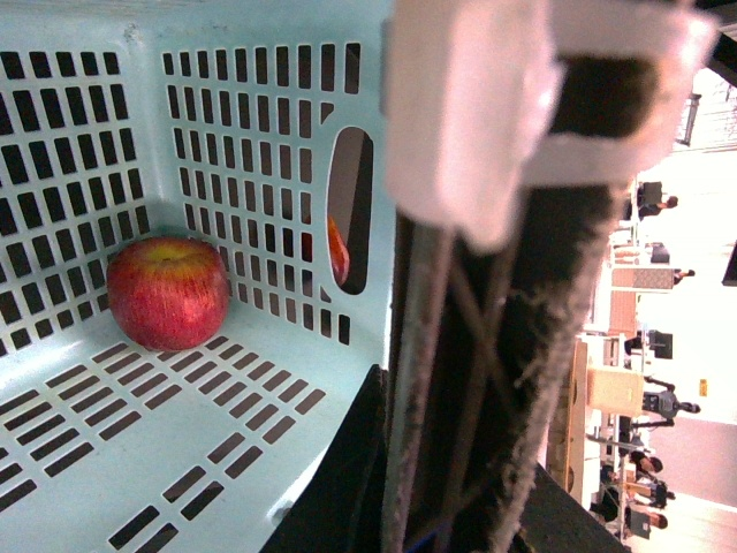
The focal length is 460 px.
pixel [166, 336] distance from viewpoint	11.7 in
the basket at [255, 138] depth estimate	10.7 in
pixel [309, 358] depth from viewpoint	12.6 in
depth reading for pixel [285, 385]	12.0 in
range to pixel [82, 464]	9.7 in
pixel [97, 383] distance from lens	11.6 in
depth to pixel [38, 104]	9.9 in
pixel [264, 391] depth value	11.8 in
